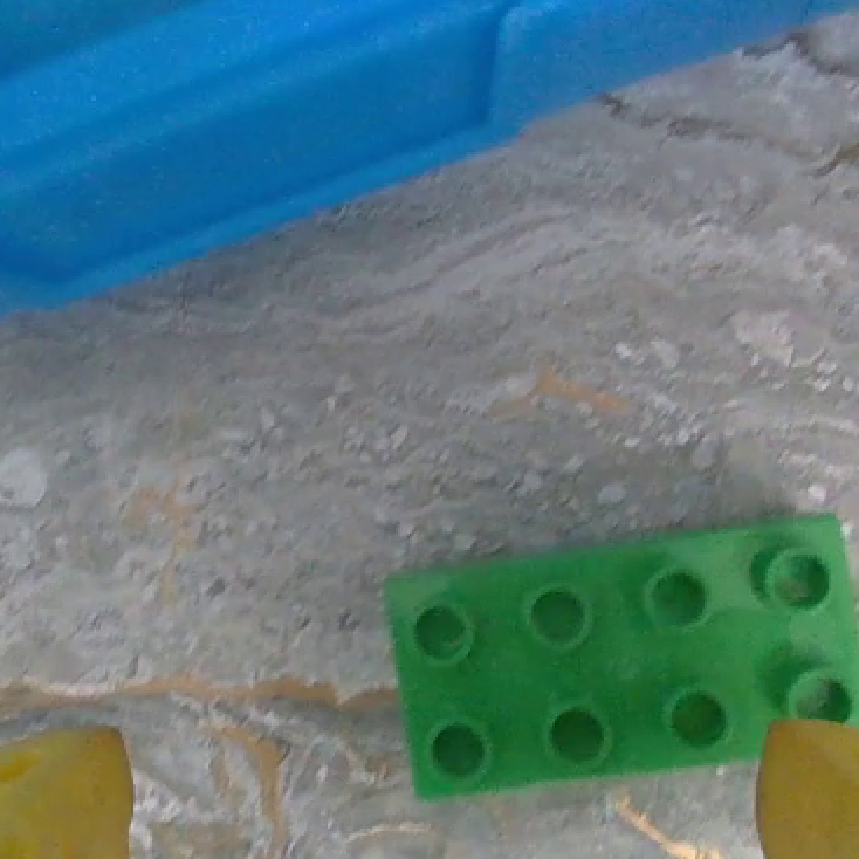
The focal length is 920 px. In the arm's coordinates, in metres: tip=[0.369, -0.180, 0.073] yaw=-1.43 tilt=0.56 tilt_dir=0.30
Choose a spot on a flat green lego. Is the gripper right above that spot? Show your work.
Flat green lego: at (630, 651)
Going straight down, the gripper lands at: (462, 709)
Error right in the picture: about 0.022 m
Error up in the picture: about 0.008 m
Picture right, in the arm's axes = (cos(yaw), sin(yaw)) = (cos(-1.43), sin(-1.43)) = (0.140, -0.990)
Picture up, in the arm's axes = (-sin(yaw), cos(yaw)) = (0.990, 0.140)
Move = error right * picture right + error up * picture up = 0.022 * (0.140, -0.990) + 0.008 * (0.990, 0.140) = (0.011, -0.021) m
New position = tip + move = (0.369, -0.180) + (0.011, -0.021) = (0.380, -0.201) m
Length of the move = sqrt(0.011^2 + (-0.021)^2) = 0.024 m
Lined up (within 0.02 m)? 0.024 >= 0.02, so no
